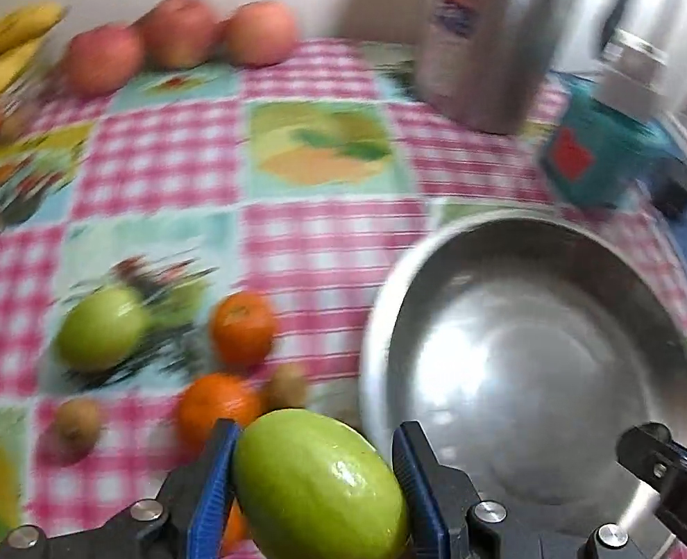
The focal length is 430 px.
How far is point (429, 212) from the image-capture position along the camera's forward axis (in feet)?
0.952

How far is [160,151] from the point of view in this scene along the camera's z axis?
293mm

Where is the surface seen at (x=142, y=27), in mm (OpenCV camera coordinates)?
(-190, -254, 333)

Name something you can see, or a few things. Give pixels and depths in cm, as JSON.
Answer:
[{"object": "green fruit", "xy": [320, 503], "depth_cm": 8.1}]

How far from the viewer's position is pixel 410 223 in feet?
0.927

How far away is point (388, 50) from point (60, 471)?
18.95 inches

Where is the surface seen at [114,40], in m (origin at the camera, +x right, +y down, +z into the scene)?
(-0.203, -0.226, 0.306)

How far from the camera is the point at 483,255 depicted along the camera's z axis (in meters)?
0.255

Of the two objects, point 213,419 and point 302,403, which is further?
point 302,403

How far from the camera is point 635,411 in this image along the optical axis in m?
0.227

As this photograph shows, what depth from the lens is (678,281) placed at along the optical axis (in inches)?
11.89

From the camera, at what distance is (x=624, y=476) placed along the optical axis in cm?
20.2

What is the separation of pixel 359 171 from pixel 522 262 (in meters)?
0.130

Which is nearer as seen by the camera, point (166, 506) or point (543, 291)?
point (166, 506)

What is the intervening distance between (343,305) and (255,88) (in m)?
0.230

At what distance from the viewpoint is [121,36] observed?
31.1cm

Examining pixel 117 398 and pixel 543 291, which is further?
pixel 543 291

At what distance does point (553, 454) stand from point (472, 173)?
0.214 metres
